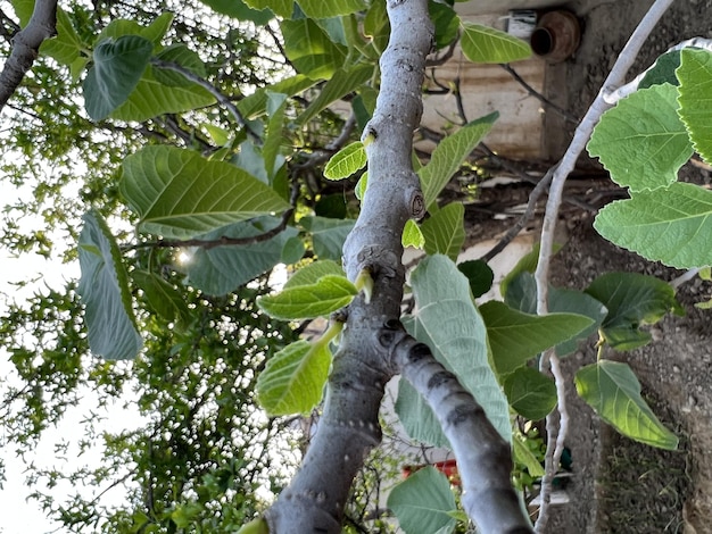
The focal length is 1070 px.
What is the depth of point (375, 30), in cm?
102.9
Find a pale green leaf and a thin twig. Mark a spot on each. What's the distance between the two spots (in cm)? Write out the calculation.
Pale green leaf: at (456, 334), depth ≈ 60.9 cm
Thin twig: at (213, 93), depth ≈ 101.5 cm
Difference in the image plane ≈ 27.9 cm
Depth difference = 101.5 - 60.9 = 40.6 cm
Total distance = √(difference in the image plane² + depth difference²) = √(27.9² + 40.6²) = 49.3 cm
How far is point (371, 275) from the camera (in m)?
0.528
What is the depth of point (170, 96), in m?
1.118
